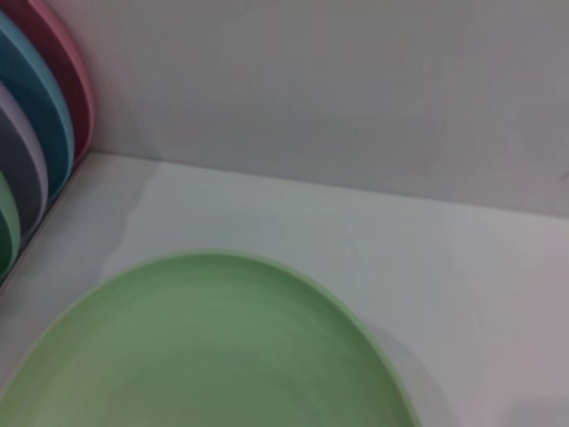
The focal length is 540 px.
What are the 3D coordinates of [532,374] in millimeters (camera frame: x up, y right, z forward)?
(-85, 129, 289)

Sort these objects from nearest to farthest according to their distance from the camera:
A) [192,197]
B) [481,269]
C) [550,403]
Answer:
1. [550,403]
2. [481,269]
3. [192,197]

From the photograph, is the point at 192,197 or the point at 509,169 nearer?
the point at 509,169

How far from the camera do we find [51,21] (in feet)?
1.12

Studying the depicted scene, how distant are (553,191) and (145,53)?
0.912 ft

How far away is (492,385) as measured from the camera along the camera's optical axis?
28.8 centimetres

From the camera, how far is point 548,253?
0.34 metres

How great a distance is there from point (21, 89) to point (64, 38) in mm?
49

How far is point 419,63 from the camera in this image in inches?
12.12

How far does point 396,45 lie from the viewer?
0.995ft

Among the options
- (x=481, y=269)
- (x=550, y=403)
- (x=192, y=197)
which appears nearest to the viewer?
(x=550, y=403)

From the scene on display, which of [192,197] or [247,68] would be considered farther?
[192,197]

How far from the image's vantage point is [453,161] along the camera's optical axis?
0.35m

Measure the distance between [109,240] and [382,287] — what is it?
197mm

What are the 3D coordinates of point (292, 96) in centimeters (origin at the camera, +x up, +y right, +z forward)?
(7.7, 0.2, 34.9)

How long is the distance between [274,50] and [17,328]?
240 mm

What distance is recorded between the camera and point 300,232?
1.222 feet

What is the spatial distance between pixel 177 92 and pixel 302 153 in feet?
0.32

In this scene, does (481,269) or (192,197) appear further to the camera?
(192,197)

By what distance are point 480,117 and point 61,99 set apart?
0.26 metres

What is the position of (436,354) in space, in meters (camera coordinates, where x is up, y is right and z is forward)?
(-0.078, 0.081, 0.303)

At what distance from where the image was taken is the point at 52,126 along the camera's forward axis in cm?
34.3

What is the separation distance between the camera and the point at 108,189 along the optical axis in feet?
1.39
